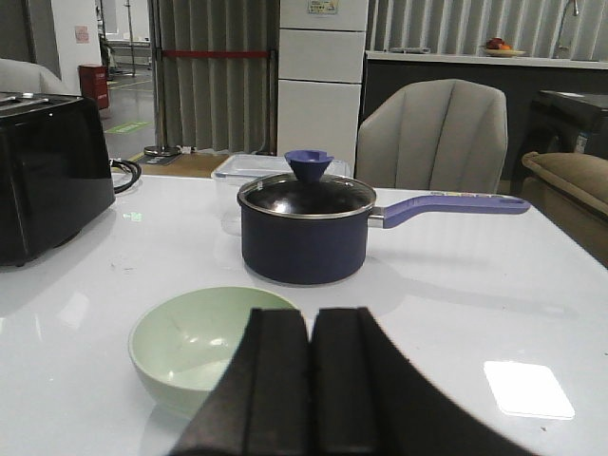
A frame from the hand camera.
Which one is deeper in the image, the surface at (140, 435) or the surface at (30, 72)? surface at (30, 72)
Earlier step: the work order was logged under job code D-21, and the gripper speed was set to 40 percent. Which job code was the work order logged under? Job code D-21
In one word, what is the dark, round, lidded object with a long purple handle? Pot
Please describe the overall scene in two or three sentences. The photo shows a white tabletop holding several kitchen items, with a black appliance at the left. Pale upholstered chairs stand around the table, and a counter and white cabinets are visible in the background. Dark gripper fingers extend into view from the bottom edge.
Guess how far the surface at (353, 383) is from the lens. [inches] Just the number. 3.5
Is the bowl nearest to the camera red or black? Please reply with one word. Green
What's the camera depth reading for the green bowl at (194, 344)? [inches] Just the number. 17.2
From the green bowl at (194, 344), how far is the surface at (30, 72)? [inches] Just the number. 62.4
